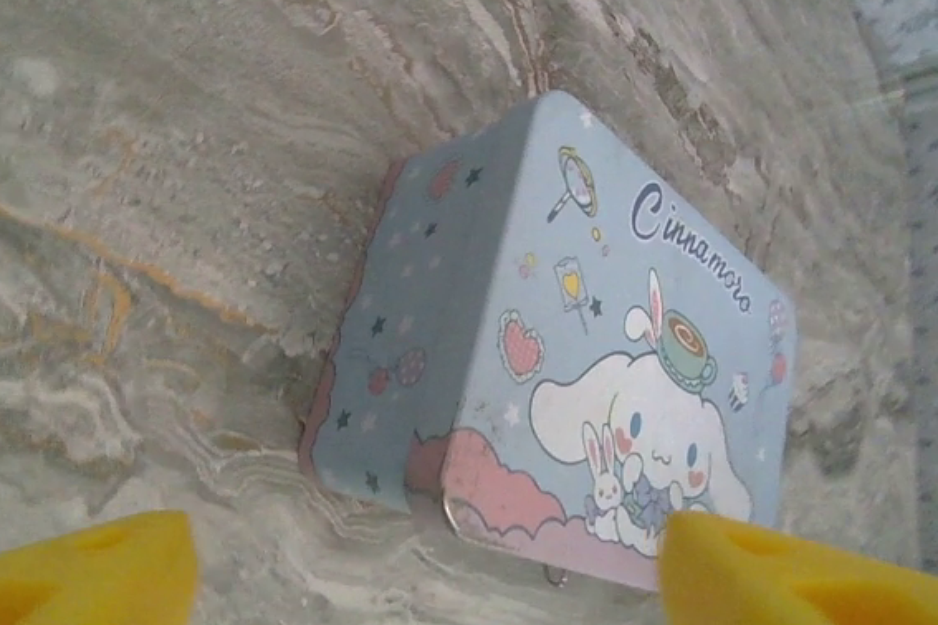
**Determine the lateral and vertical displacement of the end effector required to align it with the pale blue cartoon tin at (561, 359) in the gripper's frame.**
Right: 1.5 in, then down: 0.8 in

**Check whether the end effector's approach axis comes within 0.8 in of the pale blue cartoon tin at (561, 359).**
No

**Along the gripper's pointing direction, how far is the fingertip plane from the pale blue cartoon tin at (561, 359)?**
Roughly 3.5 in

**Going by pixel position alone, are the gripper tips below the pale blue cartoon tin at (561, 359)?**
Yes

